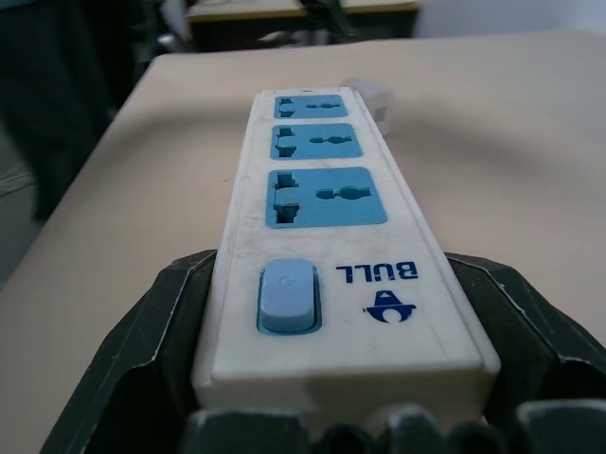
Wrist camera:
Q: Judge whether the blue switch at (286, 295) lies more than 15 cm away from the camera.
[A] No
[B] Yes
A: [A] No
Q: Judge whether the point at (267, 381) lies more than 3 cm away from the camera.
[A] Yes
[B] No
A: [A] Yes
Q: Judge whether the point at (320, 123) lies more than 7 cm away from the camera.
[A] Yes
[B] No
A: [A] Yes
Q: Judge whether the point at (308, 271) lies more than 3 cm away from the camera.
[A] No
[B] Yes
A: [B] Yes
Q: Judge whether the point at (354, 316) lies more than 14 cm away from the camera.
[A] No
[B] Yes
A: [A] No
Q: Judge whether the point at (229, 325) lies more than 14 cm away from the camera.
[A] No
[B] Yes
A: [A] No
